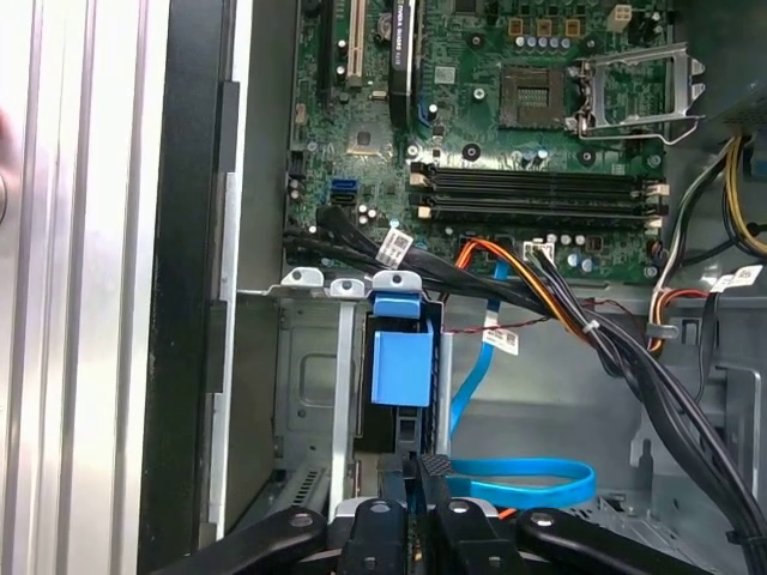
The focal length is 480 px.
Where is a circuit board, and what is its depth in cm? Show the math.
Position in the image: (344, 137)
Edge pixels: (294, 121), (655, 142)
Apparent size = sqrt((655 - 294)^2 + (142 - 121)^2) = 362 px
Real size ≈ 23.6 cm
Depth = focal length * real size / apparent size = 480 * 23.6 / 362 = 31.3 cm
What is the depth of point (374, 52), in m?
0.315
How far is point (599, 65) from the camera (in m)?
0.305
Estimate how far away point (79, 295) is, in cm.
34.2
